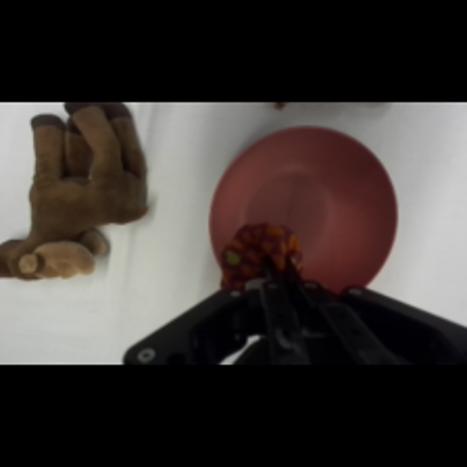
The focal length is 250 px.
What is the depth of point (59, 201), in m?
0.240
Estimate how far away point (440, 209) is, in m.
0.296
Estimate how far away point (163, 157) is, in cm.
28.3
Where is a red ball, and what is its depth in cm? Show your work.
Position in the image: (261, 251)
Endpoints: (221, 264), (297, 240)
Span in pixels = sqrt((297 - 221)**2 + (264 - 240)**2) = 80 px
Actual span ~ 5.0 cm
Distance from the camera = focal length * actual span / span in pixels = 250 * 5.0 / 80 = 15.6 cm
